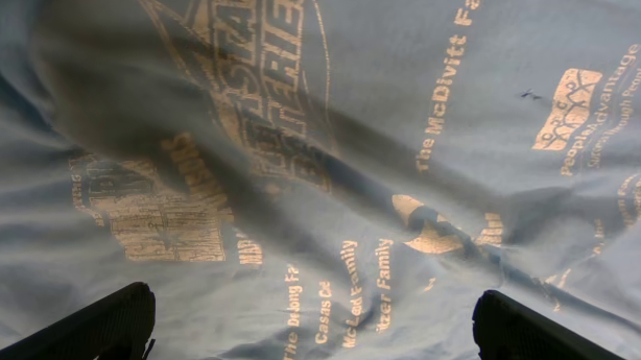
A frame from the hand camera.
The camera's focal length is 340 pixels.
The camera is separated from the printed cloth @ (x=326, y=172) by 6.1 inches.
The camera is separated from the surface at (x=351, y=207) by 6.6 inches.
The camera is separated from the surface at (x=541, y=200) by 7.1 inches.
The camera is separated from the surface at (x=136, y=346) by 3.4 inches.
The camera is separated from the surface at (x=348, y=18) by 4.6 inches.
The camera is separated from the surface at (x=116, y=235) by 6.4 inches.
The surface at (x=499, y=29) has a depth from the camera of 4.9 inches.
